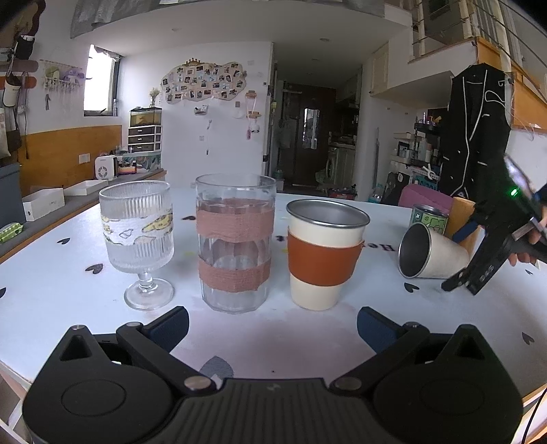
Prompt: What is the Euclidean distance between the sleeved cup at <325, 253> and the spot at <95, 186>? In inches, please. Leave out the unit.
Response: 78.7

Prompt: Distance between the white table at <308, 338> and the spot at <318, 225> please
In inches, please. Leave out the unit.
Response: 4.1

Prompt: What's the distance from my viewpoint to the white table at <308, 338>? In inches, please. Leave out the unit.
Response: 8.8

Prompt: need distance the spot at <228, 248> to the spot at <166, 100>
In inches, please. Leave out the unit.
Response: 109.2

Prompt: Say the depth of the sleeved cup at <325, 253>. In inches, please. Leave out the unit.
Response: 8.8

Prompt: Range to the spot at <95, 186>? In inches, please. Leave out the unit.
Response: 61.3

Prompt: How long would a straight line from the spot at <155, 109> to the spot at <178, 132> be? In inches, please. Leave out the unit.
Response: 14.9

